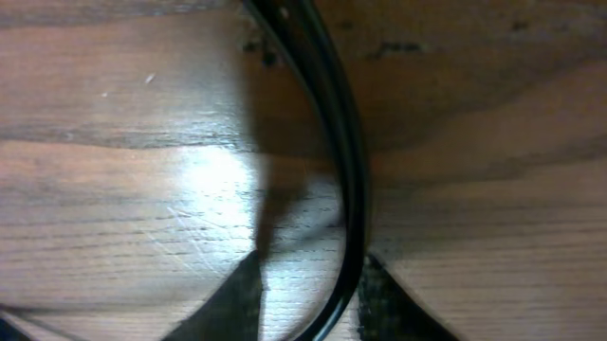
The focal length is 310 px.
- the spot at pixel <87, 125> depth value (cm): 7.7
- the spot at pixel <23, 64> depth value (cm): 7.0
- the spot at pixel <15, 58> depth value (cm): 6.9
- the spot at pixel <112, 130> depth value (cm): 7.7
